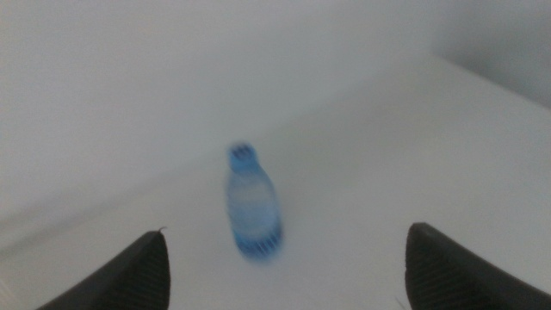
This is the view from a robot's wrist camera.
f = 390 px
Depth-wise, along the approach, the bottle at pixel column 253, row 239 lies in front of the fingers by 28.9 cm.
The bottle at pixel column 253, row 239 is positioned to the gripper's left.
